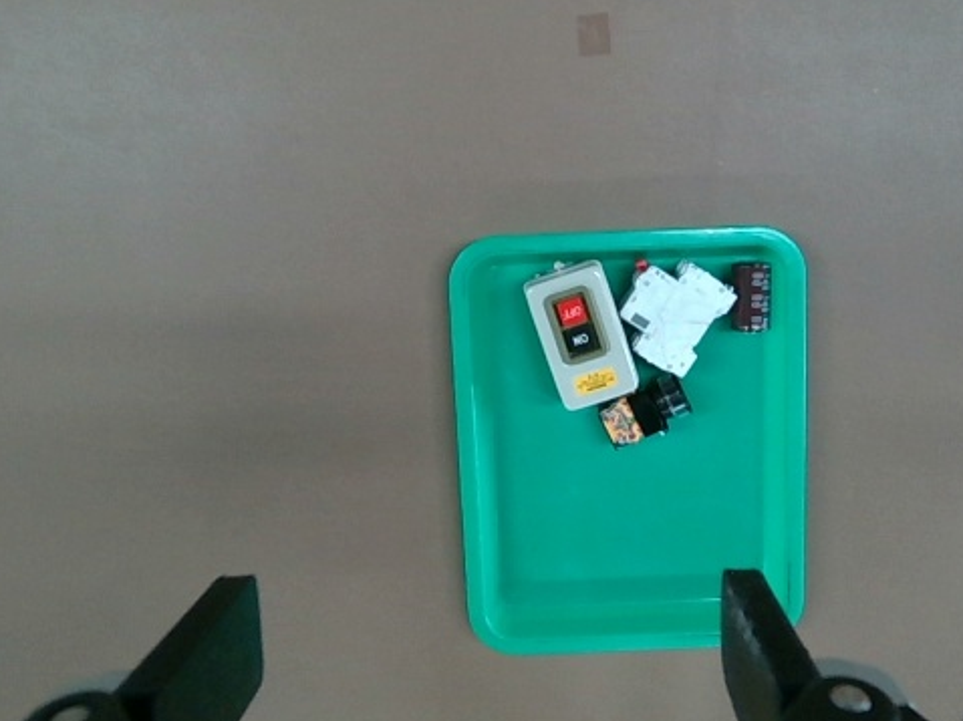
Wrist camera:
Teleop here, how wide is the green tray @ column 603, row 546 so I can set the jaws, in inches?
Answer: approximately 10.4 in
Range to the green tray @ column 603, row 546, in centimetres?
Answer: approximately 63.2 cm
